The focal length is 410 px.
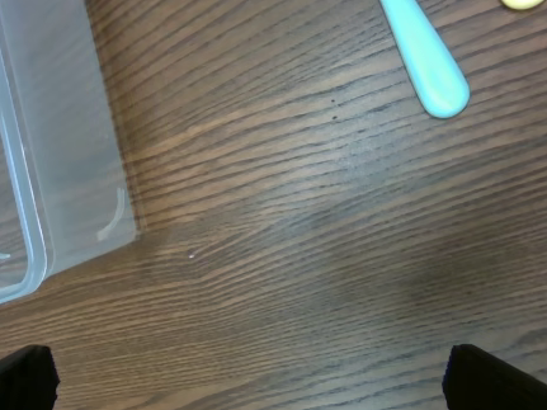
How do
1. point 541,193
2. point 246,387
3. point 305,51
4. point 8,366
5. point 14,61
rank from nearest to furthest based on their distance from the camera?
1. point 8,366
2. point 14,61
3. point 541,193
4. point 305,51
5. point 246,387

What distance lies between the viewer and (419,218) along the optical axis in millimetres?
226

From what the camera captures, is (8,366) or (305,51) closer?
(8,366)

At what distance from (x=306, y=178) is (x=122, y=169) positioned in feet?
0.413

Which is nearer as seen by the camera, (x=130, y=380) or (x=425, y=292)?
(x=425, y=292)

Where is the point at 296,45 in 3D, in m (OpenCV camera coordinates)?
(0.012, -0.091, 0.237)

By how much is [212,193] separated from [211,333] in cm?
9.1

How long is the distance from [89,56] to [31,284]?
0.513ft

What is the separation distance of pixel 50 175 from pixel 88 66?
9.6cm

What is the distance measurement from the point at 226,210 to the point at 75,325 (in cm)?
15.3

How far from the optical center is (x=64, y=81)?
0.224 m

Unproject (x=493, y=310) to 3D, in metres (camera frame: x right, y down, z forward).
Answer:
(0.113, 0.055, 0.220)

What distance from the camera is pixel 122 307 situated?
0.283 meters

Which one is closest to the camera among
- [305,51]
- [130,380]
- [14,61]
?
[14,61]

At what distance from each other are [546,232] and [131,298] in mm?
249

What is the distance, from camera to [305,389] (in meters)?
0.251

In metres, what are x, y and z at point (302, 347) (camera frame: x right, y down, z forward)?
(0.017, 0.086, 0.249)

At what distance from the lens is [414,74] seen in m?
0.217

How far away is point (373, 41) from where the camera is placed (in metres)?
0.226

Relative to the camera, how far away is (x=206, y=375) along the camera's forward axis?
0.269 meters

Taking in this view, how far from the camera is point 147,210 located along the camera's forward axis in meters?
0.272

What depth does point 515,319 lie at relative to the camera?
0.217m
